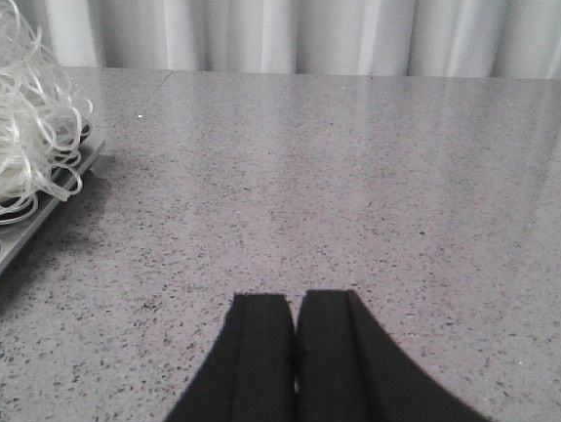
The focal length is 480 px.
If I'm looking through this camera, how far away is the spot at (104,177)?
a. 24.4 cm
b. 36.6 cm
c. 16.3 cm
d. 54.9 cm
b
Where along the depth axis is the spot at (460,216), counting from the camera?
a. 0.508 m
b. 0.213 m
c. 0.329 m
c
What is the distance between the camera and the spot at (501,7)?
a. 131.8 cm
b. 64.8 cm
b
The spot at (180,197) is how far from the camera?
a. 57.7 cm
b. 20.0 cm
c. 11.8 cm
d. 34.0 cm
d
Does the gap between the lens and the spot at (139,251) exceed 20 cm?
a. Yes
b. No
a
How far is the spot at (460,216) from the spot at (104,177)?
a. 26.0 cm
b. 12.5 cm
a
